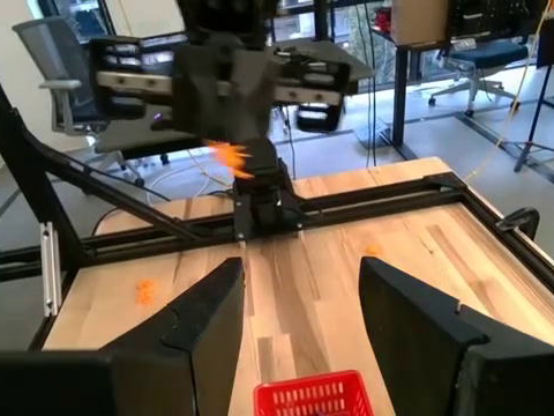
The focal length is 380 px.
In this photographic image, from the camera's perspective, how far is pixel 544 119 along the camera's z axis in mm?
2869

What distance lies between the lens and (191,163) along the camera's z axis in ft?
9.450

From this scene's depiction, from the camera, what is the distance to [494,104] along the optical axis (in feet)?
10.349

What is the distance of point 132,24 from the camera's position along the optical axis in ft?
9.082

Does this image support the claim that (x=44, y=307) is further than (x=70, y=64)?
No

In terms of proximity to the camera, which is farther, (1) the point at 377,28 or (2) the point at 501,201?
(1) the point at 377,28

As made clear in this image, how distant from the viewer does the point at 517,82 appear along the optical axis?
3.213 m

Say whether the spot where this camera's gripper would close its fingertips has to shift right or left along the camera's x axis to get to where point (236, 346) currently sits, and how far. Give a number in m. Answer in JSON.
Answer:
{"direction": "left", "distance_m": 0.019}

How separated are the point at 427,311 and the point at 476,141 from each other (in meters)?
3.015

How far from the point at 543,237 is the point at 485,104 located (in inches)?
69.14

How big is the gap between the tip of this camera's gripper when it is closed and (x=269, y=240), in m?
0.574

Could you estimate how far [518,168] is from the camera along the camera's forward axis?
2327mm

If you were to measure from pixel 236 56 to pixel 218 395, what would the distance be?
22.1 cm

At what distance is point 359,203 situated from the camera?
28.82 inches

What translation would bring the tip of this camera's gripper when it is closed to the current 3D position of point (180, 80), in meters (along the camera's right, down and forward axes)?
(-0.073, -0.103, 0.136)

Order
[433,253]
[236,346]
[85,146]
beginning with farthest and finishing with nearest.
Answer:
1. [85,146]
2. [433,253]
3. [236,346]

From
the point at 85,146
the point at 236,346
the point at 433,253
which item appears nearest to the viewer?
the point at 236,346

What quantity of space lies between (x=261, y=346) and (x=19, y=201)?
9.839 ft

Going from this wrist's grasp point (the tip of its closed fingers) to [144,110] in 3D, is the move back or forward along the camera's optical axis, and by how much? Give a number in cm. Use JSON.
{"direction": "forward", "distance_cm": 17.2}

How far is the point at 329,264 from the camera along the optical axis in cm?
61.4

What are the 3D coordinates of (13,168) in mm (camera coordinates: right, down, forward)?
(-401, -61, 558)

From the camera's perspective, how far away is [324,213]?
0.713 metres

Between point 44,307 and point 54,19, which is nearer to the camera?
point 44,307

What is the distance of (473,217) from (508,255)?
0.104 meters

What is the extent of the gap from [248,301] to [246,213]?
0.629ft

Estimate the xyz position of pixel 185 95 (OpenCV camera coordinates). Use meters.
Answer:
(-0.061, -0.075, 0.248)

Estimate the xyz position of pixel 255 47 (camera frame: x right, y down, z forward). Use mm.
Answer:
(-16, -117, 273)
